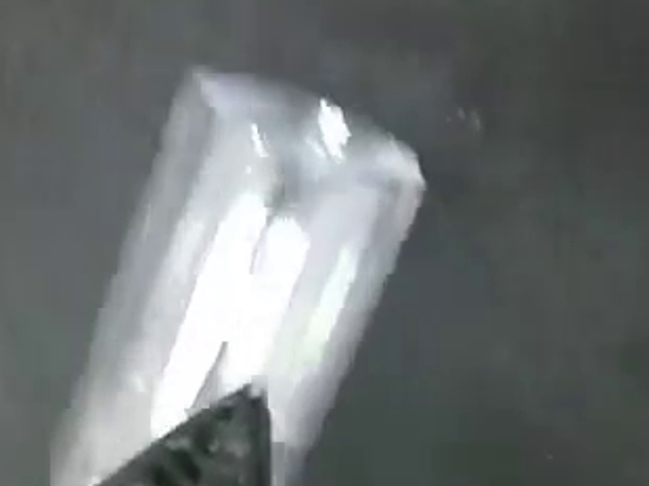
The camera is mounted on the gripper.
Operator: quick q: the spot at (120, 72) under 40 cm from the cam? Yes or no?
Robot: yes
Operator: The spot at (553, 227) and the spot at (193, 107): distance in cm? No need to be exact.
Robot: 7 cm
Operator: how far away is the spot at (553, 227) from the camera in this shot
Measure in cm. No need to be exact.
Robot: 19 cm
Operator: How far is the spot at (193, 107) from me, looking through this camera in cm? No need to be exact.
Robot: 18 cm
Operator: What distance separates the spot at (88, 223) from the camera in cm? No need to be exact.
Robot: 19 cm
